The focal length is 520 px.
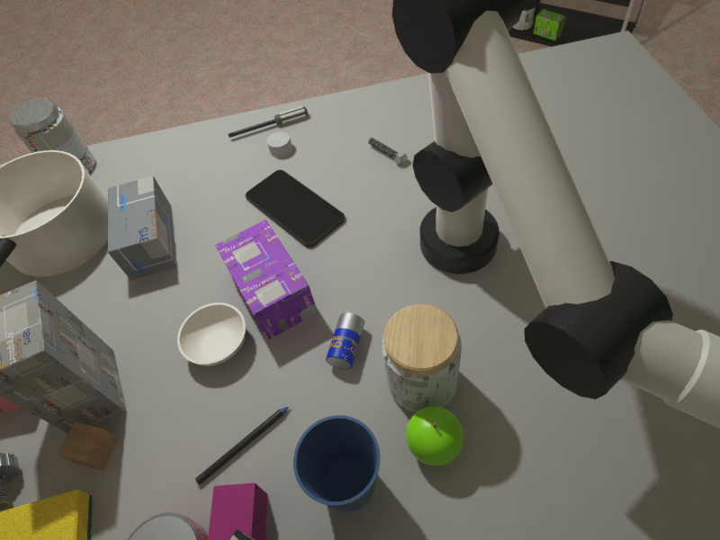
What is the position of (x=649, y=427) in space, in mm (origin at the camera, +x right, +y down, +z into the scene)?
(309, 168, 557)

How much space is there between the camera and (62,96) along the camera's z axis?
91.15 inches

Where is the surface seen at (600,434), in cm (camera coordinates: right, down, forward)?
(25.8, 17.6, 55.8)

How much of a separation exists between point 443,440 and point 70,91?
2.473 m

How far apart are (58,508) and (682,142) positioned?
948 mm

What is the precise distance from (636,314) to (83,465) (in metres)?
0.598

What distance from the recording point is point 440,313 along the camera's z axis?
1.749 feet

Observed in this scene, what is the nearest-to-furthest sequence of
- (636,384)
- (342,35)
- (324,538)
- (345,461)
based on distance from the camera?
(636,384) < (324,538) < (345,461) < (342,35)

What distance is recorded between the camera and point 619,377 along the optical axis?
41.1 centimetres

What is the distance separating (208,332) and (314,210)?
236 mm

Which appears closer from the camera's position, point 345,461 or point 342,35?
point 345,461

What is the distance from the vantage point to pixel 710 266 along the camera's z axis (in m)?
0.661

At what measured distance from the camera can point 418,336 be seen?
521 millimetres

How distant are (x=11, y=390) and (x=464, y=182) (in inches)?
19.87

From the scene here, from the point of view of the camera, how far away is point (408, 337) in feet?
1.712

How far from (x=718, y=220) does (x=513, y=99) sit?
45.1 centimetres

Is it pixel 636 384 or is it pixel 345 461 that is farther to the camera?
pixel 345 461

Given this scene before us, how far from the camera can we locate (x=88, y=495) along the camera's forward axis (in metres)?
0.571

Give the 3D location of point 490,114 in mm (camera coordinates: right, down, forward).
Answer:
(109, -130, 436)

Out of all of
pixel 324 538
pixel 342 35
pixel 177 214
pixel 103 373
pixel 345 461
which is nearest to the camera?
pixel 324 538

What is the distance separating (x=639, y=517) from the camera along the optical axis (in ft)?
1.672

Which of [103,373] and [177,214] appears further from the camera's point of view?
[177,214]

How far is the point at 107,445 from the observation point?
0.596 metres
